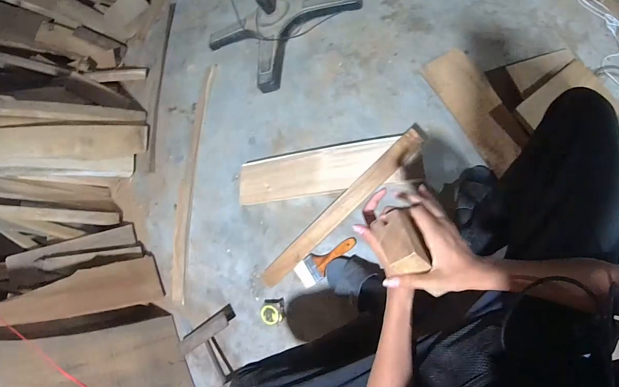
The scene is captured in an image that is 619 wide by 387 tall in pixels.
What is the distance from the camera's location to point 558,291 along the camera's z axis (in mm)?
269

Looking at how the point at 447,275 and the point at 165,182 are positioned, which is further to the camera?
the point at 165,182

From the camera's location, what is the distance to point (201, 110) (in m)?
1.10

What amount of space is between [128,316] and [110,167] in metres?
0.58

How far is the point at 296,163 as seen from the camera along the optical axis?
88.6 cm

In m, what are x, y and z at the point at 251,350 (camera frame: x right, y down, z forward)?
(-0.190, 0.469, 0.865)

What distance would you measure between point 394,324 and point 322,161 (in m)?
0.54

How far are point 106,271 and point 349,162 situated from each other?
0.91 metres

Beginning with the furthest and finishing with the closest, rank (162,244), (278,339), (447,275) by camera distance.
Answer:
(162,244)
(278,339)
(447,275)

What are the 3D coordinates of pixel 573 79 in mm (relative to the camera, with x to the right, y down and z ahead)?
(677, -316, 573)

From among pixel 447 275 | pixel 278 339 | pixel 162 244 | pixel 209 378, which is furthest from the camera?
pixel 162 244

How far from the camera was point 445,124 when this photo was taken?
77.0cm

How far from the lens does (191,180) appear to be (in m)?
1.06

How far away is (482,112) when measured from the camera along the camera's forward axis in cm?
70.5

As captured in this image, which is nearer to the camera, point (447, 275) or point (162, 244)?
point (447, 275)

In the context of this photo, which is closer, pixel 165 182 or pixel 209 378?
pixel 209 378

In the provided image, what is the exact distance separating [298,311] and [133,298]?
61.3 cm

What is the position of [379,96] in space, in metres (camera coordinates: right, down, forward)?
(0.191, -0.277, 0.850)

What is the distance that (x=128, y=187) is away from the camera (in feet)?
4.02

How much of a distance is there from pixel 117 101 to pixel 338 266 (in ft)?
3.84

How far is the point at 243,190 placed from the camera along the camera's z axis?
36.58 inches

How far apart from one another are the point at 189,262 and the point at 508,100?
1101 millimetres

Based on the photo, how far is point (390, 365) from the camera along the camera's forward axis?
0.39m
